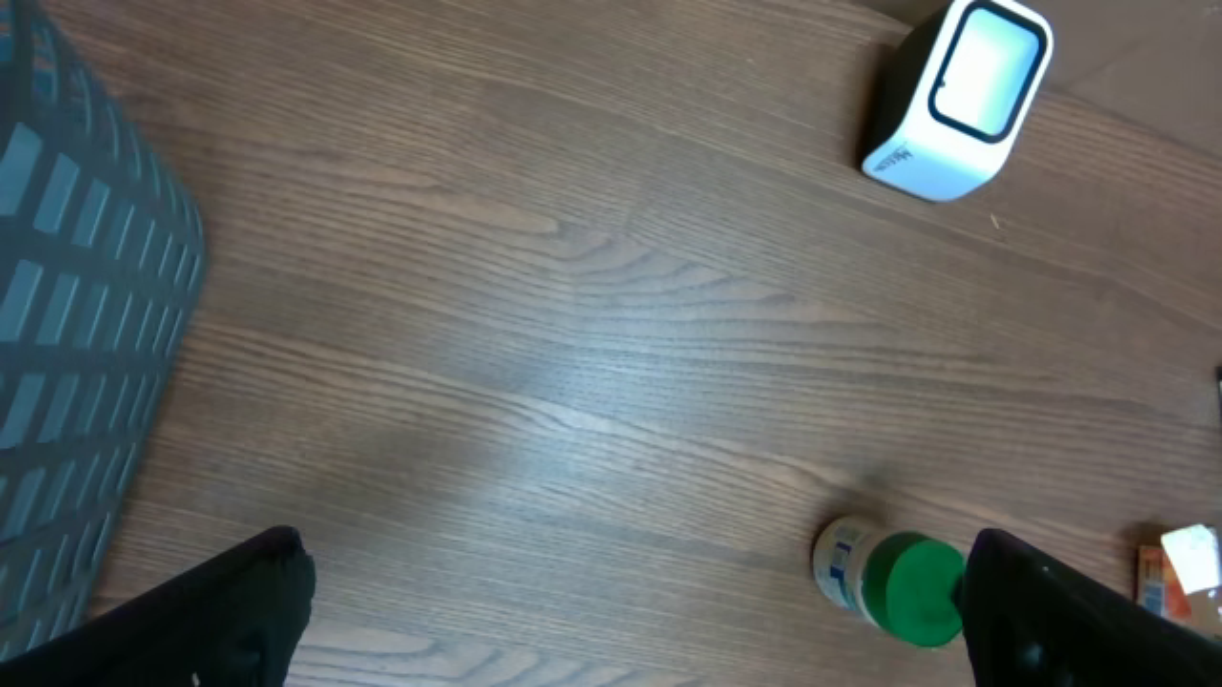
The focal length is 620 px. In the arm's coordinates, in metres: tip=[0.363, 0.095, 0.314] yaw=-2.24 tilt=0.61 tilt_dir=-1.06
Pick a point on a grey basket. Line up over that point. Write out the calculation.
Grey basket: at (100, 212)
Spot straight below the gripper: (486, 445)
Offset right in the image ≈ -0.151 m
Offset up in the image ≈ 0.095 m
Image right, in the arm's axes = (cos(yaw), sin(yaw)) = (cos(-2.24), sin(-2.24)) = (-0.620, -0.784)
Image up, in the arm's axes = (-sin(yaw), cos(yaw)) = (0.784, -0.620)
Move = offset right × image right + offset up × image up = -0.151 × (-0.620, -0.784) + 0.095 × (0.784, -0.620) = (0.168, 0.059) m
Target = tip + move = (0.363, 0.095) + (0.168, 0.059) = (0.531, 0.154) m
Distance to move = √(0.168² + 0.059²) = 0.178 m
Lined up before moving (within 0.02 m)? 0.178 ≥ 0.02, so no
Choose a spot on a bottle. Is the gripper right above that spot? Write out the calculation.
Bottle: at (888, 571)
Spot straight below the gripper: (486, 445)
Offset right in the image ≈ 0.236 m
Offset up in the image ≈ -0.074 m
Image right, in the arm's axes = (cos(yaw), sin(yaw)) = (cos(-2.24), sin(-2.24)) = (-0.620, -0.784)
Image up, in the arm's axes = (-sin(yaw), cos(yaw)) = (0.784, -0.620)
Move = offset right × image right + offset up × image up = 0.236 × (-0.620, -0.784) + (-0.074) × (0.784, -0.620) = (-0.204, -0.139) m
Target = tip + move = (0.363, 0.095) + (-0.204, -0.139) = (0.159, -0.044) m
Distance to move = √((-0.204)² + (-0.139)²) = 0.247 m
Lined up (within 0.02 m)? 0.247 ≥ 0.02, so no
